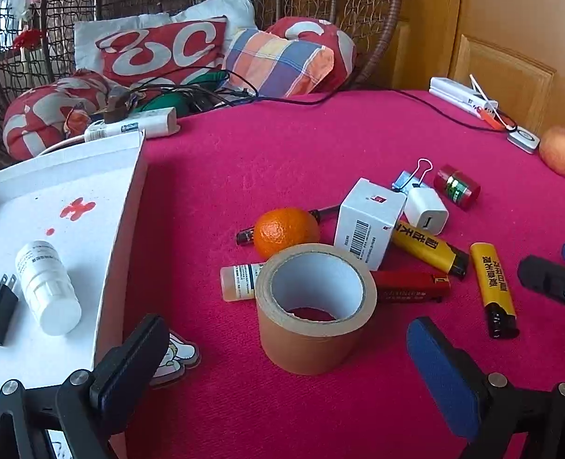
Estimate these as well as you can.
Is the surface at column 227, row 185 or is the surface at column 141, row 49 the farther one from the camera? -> surface at column 141, row 49
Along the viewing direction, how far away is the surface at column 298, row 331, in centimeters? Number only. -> 10.3
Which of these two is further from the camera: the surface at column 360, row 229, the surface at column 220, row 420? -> surface at column 360, row 229
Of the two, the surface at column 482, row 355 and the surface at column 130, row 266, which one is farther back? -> surface at column 130, row 266
